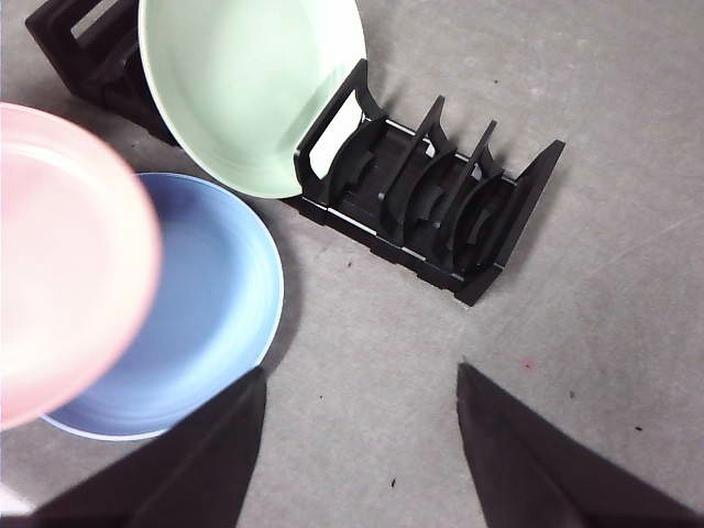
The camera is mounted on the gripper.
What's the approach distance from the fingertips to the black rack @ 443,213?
0.222 m

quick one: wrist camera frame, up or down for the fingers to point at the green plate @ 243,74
up

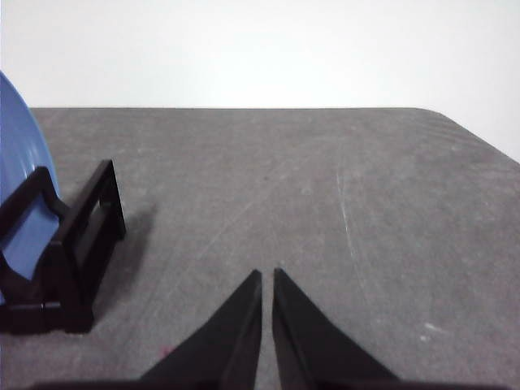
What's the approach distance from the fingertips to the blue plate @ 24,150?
0.216 m

